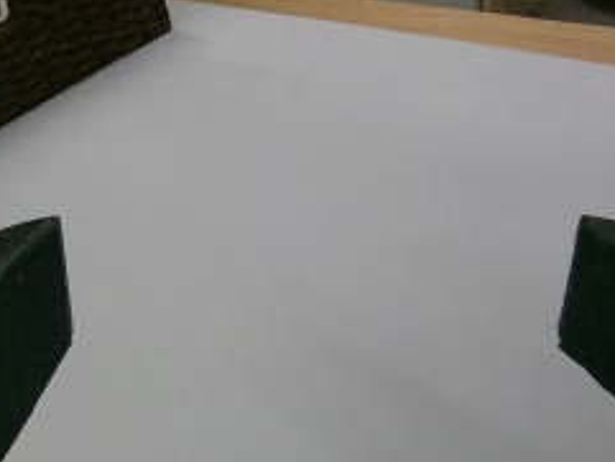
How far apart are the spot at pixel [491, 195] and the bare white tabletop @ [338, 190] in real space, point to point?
roughly 8.3 cm

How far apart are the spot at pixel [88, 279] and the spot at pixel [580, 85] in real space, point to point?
roughly 32.7 cm

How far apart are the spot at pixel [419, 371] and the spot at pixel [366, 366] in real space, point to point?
roughly 2.2 cm

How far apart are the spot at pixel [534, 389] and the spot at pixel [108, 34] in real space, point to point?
roughly 43.9 cm

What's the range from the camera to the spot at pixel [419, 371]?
roughly 23.5 cm

